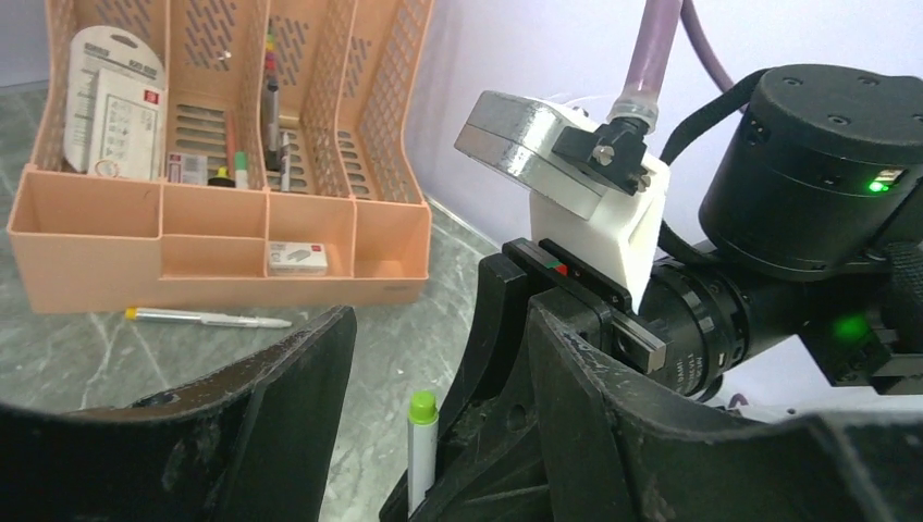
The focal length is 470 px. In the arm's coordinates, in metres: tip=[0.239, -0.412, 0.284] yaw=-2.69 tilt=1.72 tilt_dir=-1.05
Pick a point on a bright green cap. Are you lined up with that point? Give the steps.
Bright green cap: pixel (425, 413)
Going straight down, the gripper lands: below the image
Gap right in the image ~ 0.007 m
Gap up in the image ~ -0.015 m (as if seen from straight overhead; perspective puts the point's pixel above the landing spot)
Image right, in the arm's axes = (cos(yaw), sin(yaw)) = (cos(-2.69), sin(-2.69)) = (-0.900, -0.436)
Image up, in the arm's axes = (-sin(yaw), cos(yaw)) = (0.436, -0.900)
Move = gap right * image right + gap up * image up = 0.007 * (-0.900, -0.436) + (-0.015) * (0.436, -0.900) = (-0.013, 0.010) m
Target = tip + move = (0.239, -0.412) + (-0.013, 0.010) = (0.226, -0.402) m
Length of the move = sqrt((-0.013)**2 + 0.010**2) = 0.016 m
Lined up (within 0.02 m)? 0.016 < 0.02, so yes
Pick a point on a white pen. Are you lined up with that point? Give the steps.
White pen: pixel (139, 314)
Going straight down, the gripper lands: below the image
Gap right in the image ~ -0.170 m
Gap up in the image ~ 0.154 m
Image right, in the arm's axes = (cos(yaw), sin(yaw)) = (cos(-2.69), sin(-2.69)) = (-0.900, -0.436)
Image up, in the arm's axes = (-sin(yaw), cos(yaw)) = (0.436, -0.900)
Move = gap right * image right + gap up * image up = -0.170 * (-0.900, -0.436) + 0.154 * (0.436, -0.900) = (0.220, -0.064) m
Target = tip + move = (0.239, -0.412) + (0.220, -0.064) = (0.459, -0.476) m
Length of the move = sqrt(0.220**2 + (-0.064)**2) = 0.229 m
Lined up (within 0.02 m)? 0.229 >= 0.02, so no
